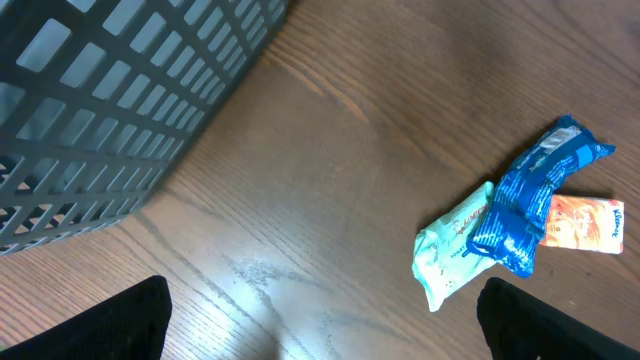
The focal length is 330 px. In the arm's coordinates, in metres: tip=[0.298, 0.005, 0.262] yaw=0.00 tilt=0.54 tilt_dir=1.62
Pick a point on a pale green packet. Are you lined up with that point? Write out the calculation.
Pale green packet: pixel (445, 266)
Spot straight below the gripper: (327, 231)
Gap right in the image ≈ 0.119 m
Gap up in the image ≈ -0.031 m
Image right, in the arm's axes = (cos(yaw), sin(yaw)) = (cos(0.00), sin(0.00)) = (1.000, 0.000)
Image up, in the arm's axes = (-sin(yaw), cos(yaw)) = (0.000, 1.000)
Move = gap right × image right + gap up × image up = 0.119 × (1.000, 0.000) + (-0.031) × (0.000, 1.000) = (0.119, -0.031) m
Goal = tip + move = (0.298, 0.005) + (0.119, -0.031) = (0.417, -0.026) m
Distance to move = √(0.119² + (-0.031)²) = 0.123 m
Lined up (within 0.02 m)? 0.123 ≥ 0.02, so no
